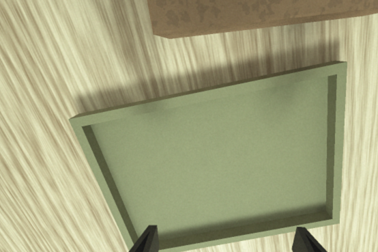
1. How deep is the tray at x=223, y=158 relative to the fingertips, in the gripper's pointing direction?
about 69 mm
